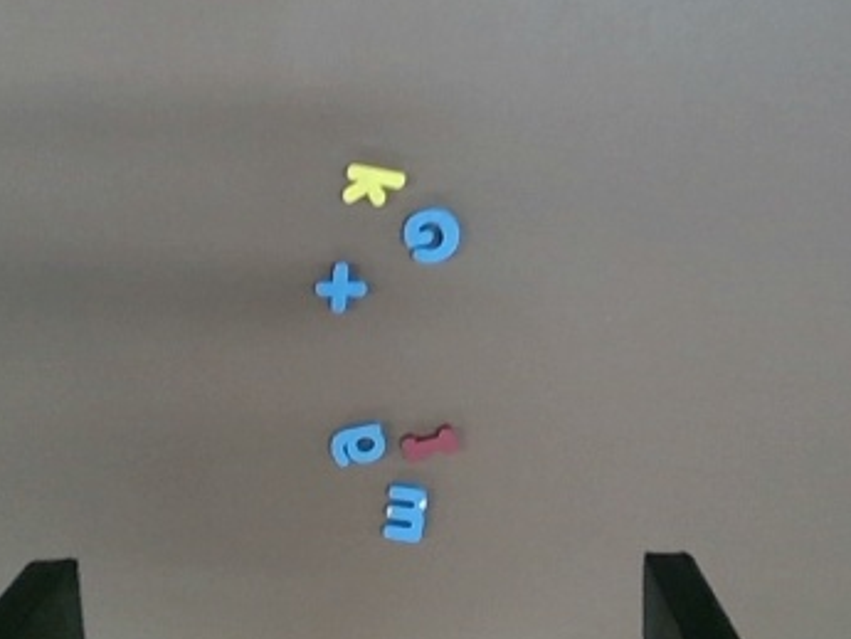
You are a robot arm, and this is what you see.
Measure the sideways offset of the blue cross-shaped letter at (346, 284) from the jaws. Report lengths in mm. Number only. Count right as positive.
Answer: -32
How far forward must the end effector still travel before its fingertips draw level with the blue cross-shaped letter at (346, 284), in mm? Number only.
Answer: 402
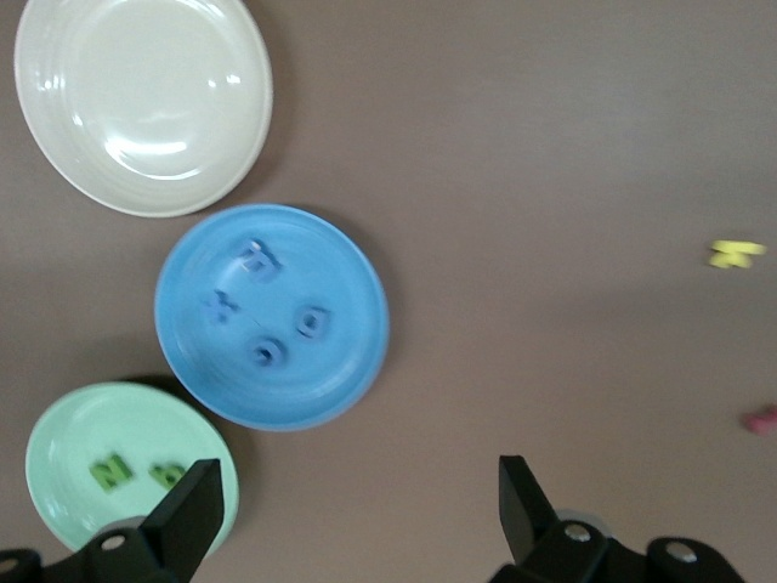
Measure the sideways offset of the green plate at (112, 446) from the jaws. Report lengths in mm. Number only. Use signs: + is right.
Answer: -256
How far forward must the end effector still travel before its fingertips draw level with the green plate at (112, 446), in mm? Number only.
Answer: 277
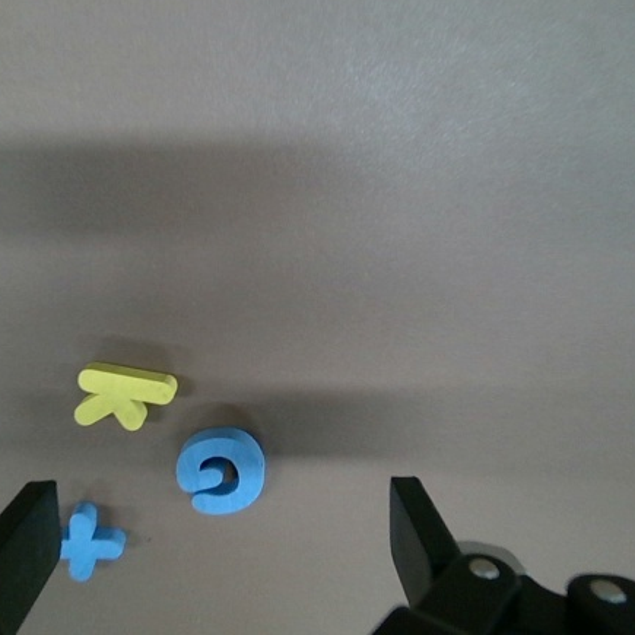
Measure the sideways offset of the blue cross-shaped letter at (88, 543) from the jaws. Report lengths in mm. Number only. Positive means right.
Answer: -54
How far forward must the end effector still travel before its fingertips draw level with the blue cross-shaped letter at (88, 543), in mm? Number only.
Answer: 45
